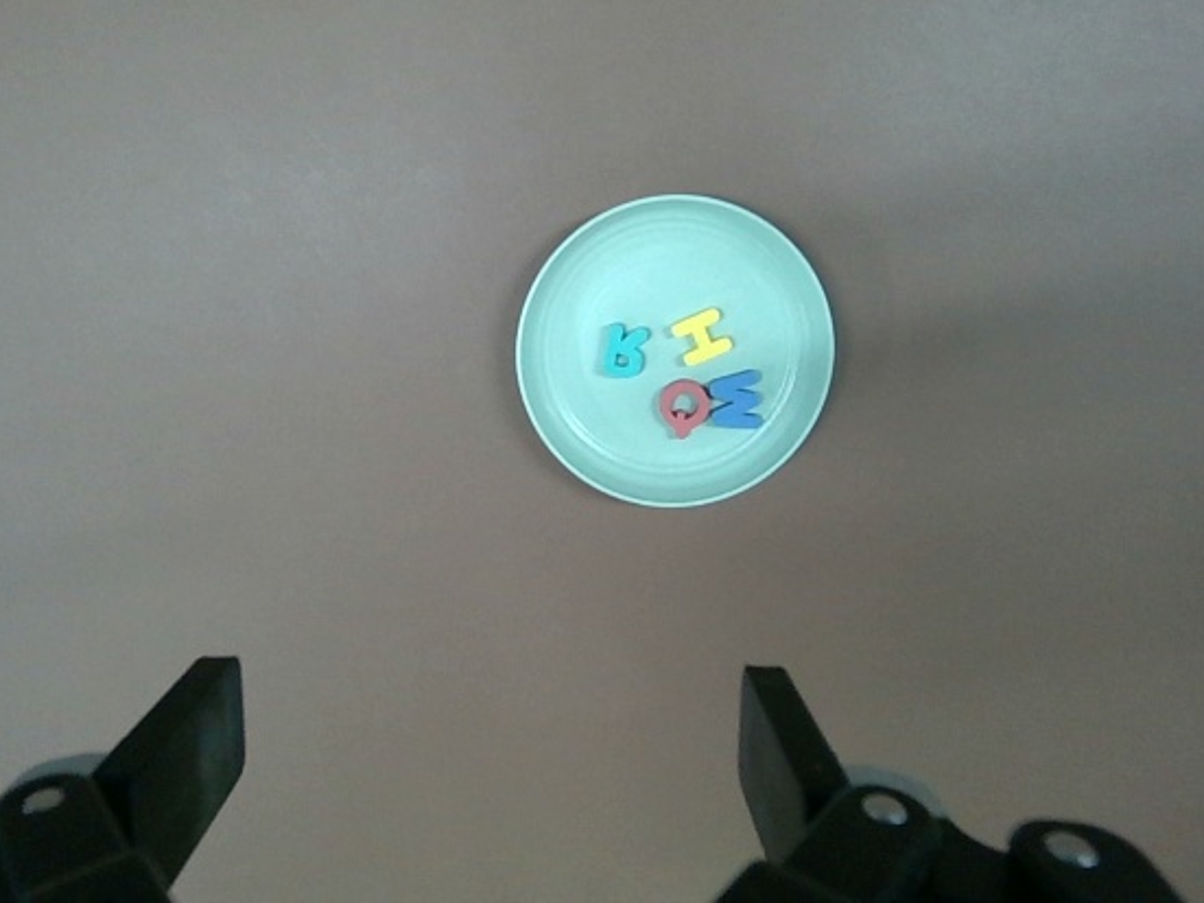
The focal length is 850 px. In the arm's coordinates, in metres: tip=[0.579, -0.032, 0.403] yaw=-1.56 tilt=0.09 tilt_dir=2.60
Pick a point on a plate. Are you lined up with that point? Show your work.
Plate: pixel (678, 335)
Where the gripper would land: (560, 380)
Offset right in the picture: about 0.077 m
Offset up in the picture: about 0.028 m
Picture right, in the arm's axes = (cos(yaw), sin(yaw)) = (cos(-1.56), sin(-1.56)) = (0.011, -1.000)
Picture up, in the arm's axes = (-sin(yaw), cos(yaw)) = (1.000, 0.011)
Move = offset right * picture right + offset up * picture up = 0.077 * (0.011, -1.000) + 0.028 * (1.000, 0.011) = (0.029, -0.077) m
Target = tip + move = (0.579, -0.032) + (0.029, -0.077) = (0.608, -0.109) m
Distance to move = sqrt(0.029^2 + (-0.077)^2) = 0.082 m
Lined up (within 0.02 m)? 0.082 >= 0.02, so no
